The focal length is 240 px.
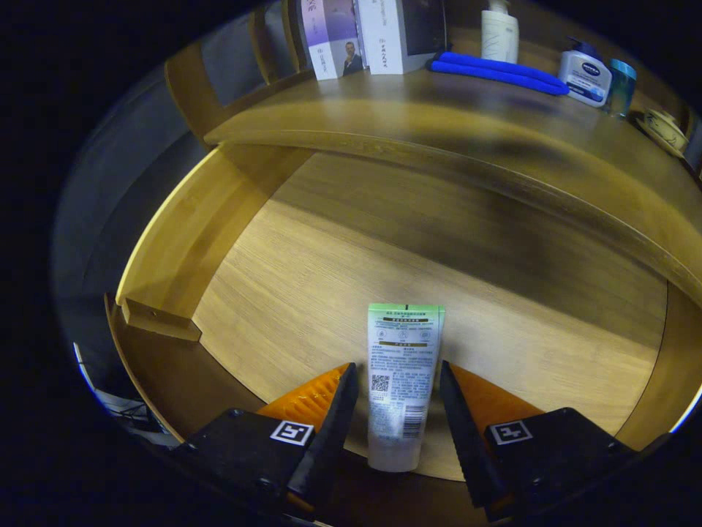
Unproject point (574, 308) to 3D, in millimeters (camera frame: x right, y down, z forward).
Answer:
(176, 41, 127)

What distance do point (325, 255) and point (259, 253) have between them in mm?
71

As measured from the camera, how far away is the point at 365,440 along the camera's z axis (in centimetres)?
13.2

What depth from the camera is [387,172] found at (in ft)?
0.74

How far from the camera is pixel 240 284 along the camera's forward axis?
217mm

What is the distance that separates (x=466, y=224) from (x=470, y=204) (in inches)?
1.01

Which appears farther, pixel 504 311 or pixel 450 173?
pixel 504 311

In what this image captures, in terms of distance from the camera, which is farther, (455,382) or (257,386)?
(257,386)

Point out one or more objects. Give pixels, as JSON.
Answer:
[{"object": "wooden drawer", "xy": [171, 241]}, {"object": "countertop", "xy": [383, 117]}, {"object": "white bottle", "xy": [499, 33]}, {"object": "small teal jar", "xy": [620, 86]}, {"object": "folded blue cloth", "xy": [500, 72]}, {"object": "pump bottle", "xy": [584, 72]}]

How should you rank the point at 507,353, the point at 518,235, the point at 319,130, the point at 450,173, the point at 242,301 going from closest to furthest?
the point at 450,173 → the point at 319,130 → the point at 507,353 → the point at 518,235 → the point at 242,301

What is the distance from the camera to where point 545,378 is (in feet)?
0.38

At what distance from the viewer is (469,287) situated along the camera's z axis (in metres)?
0.16

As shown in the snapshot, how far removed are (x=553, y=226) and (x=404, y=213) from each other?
0.14m

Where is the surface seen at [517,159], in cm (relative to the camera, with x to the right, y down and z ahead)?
(6.4, -5.1, 7.1)

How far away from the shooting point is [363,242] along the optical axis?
0.20 meters

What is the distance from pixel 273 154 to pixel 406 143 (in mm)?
194

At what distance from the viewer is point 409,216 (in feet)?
0.65

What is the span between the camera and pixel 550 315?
13.2 centimetres
